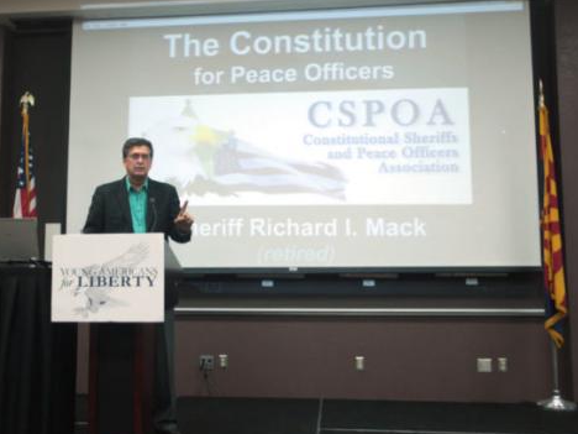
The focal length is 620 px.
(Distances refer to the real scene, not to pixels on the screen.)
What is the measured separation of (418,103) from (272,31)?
4.33 ft

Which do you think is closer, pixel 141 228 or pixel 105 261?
pixel 105 261

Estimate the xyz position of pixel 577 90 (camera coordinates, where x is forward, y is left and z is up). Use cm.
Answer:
(497, -222, 97)

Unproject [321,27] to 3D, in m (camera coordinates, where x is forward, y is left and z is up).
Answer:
(5.10, -0.26, 1.54)

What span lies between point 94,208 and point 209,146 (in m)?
1.97

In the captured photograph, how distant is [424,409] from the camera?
449 cm

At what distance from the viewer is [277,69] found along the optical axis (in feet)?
16.6

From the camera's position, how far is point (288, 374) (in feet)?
16.1

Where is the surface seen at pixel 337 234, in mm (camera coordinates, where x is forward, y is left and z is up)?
(4910, -377, -135)

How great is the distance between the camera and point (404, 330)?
492 centimetres

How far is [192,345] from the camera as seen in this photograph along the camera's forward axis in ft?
16.3

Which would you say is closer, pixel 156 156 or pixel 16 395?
pixel 16 395

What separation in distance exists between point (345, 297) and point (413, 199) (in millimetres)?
927

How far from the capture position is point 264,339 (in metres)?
4.95

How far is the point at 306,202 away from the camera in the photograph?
195 inches

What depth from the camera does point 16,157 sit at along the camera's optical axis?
5351mm

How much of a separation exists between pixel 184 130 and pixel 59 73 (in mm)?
1341

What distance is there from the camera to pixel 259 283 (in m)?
4.99

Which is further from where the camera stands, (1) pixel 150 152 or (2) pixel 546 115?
(2) pixel 546 115

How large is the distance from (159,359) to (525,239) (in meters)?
3.07

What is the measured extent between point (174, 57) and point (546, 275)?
3337 millimetres

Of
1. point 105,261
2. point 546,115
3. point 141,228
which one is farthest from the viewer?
point 546,115

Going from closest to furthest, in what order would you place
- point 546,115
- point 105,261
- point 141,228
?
point 105,261
point 141,228
point 546,115
